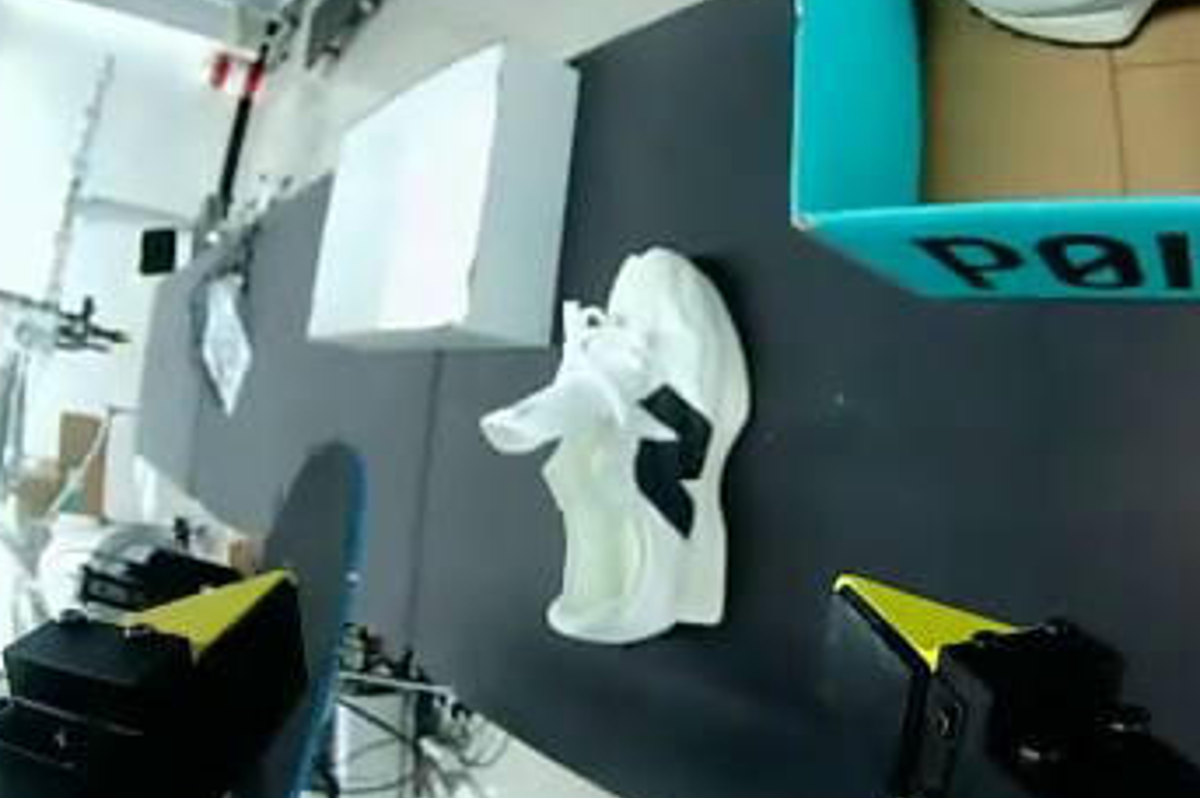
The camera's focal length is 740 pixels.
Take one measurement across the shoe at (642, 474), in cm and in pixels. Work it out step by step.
Real size: about 24.8 cm
Edges: (583, 304), (694, 625)
Size in pixels = sqrt((694 - 583)^2 + (625 - 304)^2) = 340 px
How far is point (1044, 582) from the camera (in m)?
0.341
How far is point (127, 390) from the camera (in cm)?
402.2
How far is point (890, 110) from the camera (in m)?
0.407
